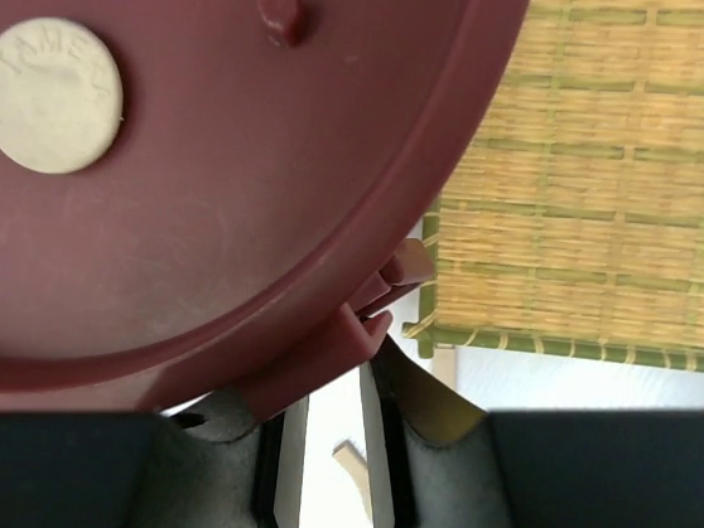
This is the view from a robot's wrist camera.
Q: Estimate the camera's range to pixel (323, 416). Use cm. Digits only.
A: 30.9
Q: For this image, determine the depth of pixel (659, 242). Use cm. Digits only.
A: 26.8
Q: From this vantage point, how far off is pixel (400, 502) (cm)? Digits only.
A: 8.0
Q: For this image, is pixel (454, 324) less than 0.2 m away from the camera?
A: Nope.
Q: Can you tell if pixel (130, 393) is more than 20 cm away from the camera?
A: Nope.
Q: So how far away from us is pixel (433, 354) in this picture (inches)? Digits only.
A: 11.4
